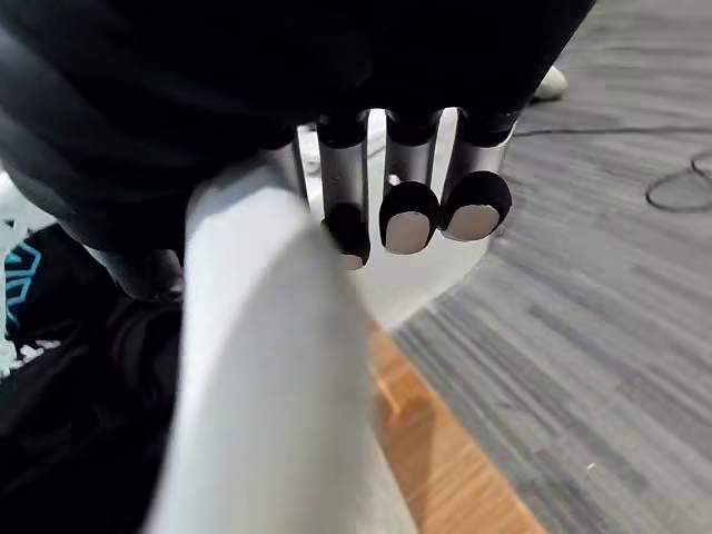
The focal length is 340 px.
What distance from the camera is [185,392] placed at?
71 mm

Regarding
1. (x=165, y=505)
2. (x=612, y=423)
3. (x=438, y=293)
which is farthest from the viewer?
(x=438, y=293)

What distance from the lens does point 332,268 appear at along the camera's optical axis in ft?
0.272

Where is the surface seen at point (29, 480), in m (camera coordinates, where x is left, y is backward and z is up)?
(0.123, -0.125, -0.077)

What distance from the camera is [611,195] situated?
806 millimetres

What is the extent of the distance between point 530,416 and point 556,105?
42.91 inches

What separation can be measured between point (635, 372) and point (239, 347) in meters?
0.689

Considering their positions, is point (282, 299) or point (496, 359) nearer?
point (282, 299)

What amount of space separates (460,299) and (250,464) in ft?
2.537

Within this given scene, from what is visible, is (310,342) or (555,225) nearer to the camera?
(310,342)

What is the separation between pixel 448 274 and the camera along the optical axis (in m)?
0.801

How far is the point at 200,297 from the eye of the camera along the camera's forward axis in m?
0.078

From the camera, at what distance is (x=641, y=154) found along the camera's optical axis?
85.0 cm

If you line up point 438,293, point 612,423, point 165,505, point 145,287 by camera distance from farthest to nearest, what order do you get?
point 438,293 → point 612,423 → point 145,287 → point 165,505

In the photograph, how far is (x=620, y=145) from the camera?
89.4 centimetres

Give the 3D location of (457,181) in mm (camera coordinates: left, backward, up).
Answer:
(-38, -117, 34)

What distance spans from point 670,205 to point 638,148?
0.232 metres

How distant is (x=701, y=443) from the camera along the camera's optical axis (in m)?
0.444

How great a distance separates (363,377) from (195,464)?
0.126ft

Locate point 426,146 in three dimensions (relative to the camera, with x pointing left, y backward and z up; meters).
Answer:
(-0.026, -0.112, 0.044)

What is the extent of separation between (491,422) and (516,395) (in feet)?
0.219

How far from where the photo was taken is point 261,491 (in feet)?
0.207

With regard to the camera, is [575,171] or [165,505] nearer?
[165,505]
